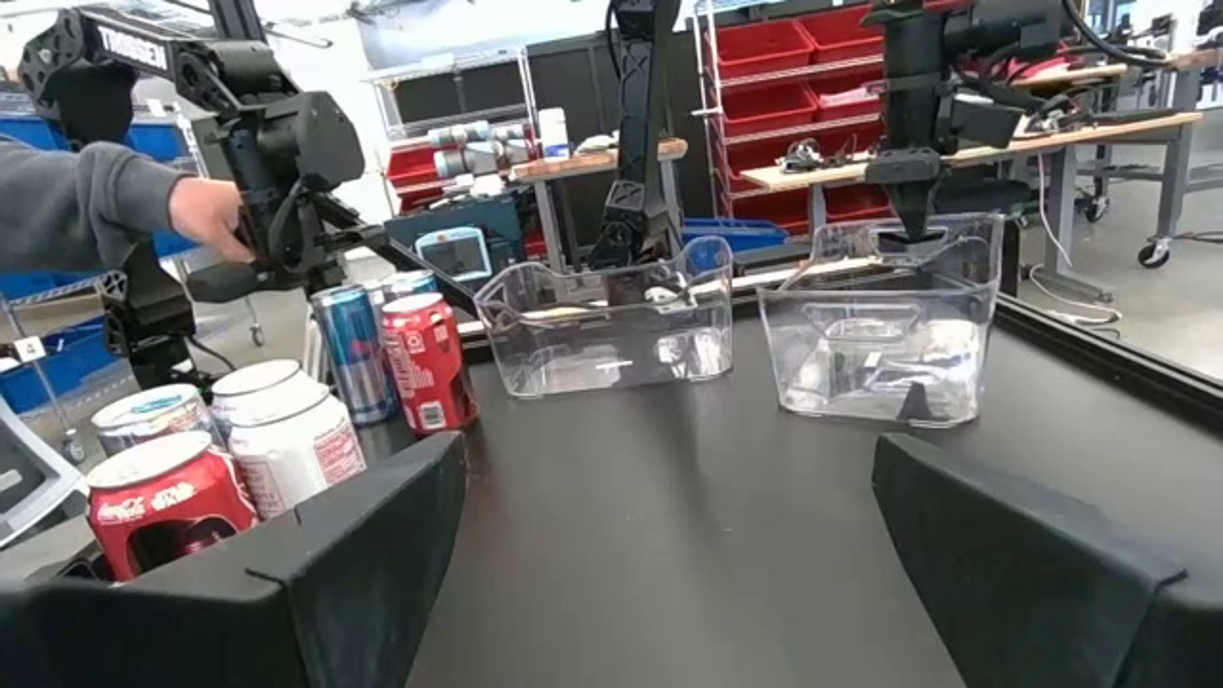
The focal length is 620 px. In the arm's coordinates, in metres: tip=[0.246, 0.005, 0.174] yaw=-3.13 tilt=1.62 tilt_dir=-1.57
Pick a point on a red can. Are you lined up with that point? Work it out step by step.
Red can: at (172, 505)
Spot straight below the gripper: below the image
Error right in the image ≈ -0.240 m
Error up in the image ≈ 0.162 m
Image right, in the arm's axes = (cos(yaw), sin(yaw)) = (cos(-3.13), sin(-3.13)) = (-1.000, -0.012)
Image up, in the arm's axes = (-sin(yaw), cos(yaw)) = (0.012, -1.000)
Move = error right × image right + error up × image up = -0.240 × (-1.000, -0.012) + 0.162 × (0.012, -1.000) = (0.242, -0.159) m
Goal = tip + move = (0.246, 0.005) + (0.242, -0.159) = (0.488, -0.154) m
Distance to move = √(0.242² + (-0.159)²) = 0.290 m
Lined up (within 0.02 m)? 0.290 ≥ 0.02, so no
